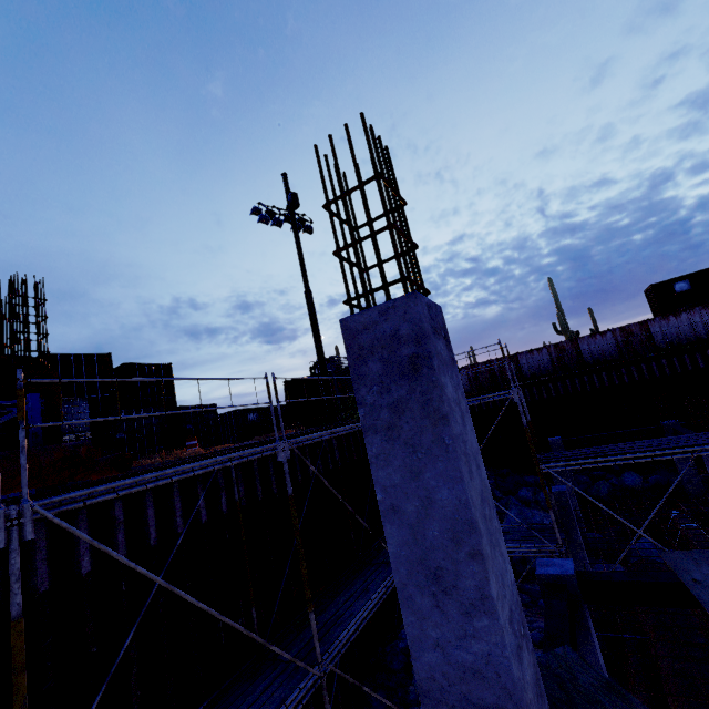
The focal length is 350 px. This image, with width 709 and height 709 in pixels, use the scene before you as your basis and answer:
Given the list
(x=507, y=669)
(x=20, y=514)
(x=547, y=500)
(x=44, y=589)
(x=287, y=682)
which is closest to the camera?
(x=507, y=669)

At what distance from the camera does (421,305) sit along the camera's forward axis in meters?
2.34

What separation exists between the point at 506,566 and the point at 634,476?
21502 mm

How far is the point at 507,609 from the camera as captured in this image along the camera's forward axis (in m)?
2.14

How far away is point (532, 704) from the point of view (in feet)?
6.70

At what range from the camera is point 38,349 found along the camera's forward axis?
938cm

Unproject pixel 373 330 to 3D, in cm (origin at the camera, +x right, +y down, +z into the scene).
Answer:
(13, -16, 244)

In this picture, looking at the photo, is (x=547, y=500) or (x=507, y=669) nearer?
(x=507, y=669)

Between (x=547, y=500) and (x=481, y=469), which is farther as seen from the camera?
(x=547, y=500)

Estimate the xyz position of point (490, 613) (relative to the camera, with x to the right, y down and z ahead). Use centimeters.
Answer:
(76, 145, 199)

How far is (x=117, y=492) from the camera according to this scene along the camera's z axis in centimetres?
433

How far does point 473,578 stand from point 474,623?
0.25m

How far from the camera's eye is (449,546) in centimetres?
212

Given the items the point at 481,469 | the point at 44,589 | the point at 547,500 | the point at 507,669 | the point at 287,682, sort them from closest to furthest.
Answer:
the point at 507,669 < the point at 481,469 < the point at 44,589 < the point at 287,682 < the point at 547,500

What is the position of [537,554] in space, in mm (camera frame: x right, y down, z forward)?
(4643, 5063, 8977)

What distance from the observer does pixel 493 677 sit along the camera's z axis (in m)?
1.97

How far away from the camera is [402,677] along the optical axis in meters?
9.54

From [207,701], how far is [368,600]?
3564 millimetres

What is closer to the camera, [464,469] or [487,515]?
[464,469]

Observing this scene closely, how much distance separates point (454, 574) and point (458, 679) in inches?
23.1

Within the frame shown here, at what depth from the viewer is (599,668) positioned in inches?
225

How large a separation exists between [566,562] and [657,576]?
4.15ft

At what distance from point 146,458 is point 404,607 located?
13.9 metres
